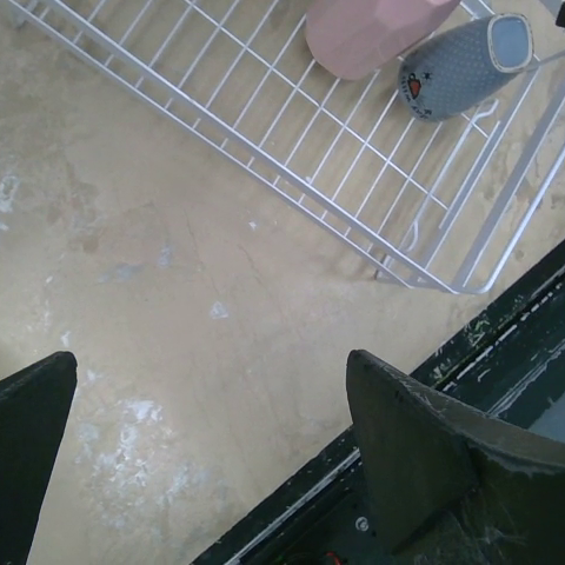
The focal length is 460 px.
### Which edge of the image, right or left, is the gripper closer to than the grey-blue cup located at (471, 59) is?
Left

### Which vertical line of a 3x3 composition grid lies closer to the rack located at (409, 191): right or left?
Right

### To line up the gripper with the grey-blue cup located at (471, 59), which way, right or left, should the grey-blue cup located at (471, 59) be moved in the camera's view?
Left

